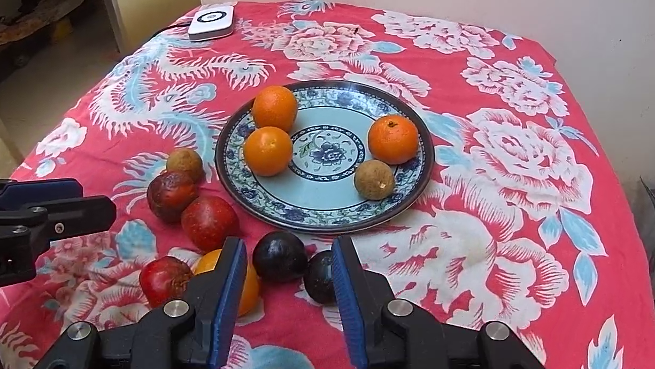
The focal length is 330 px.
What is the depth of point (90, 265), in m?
0.174
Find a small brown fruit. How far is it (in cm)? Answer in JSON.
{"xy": [374, 179], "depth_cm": 18.4}
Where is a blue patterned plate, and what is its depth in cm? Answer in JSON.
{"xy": [328, 217], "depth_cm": 18.8}
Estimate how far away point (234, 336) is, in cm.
14.6
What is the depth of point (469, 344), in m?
0.065
